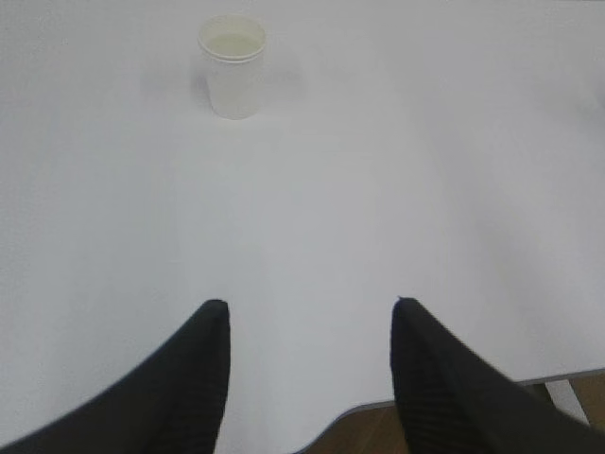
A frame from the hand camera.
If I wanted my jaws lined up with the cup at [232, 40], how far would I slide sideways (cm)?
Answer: 7.9 centimetres left
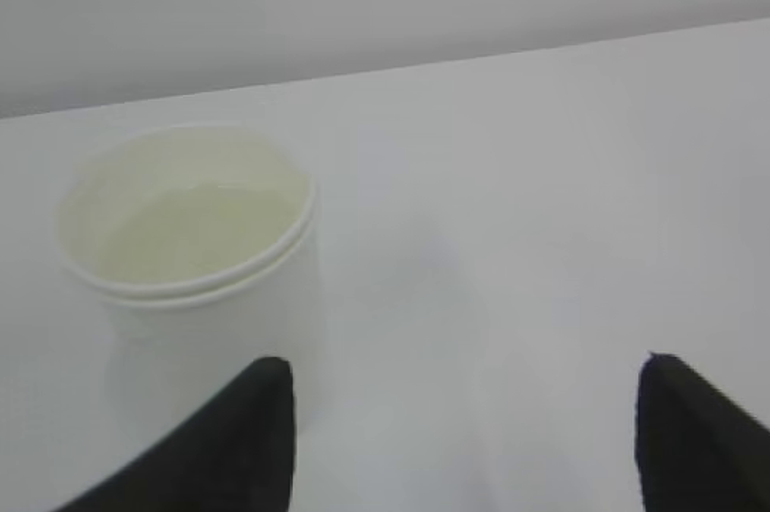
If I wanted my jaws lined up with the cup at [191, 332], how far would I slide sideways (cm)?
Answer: 6.7 centimetres left
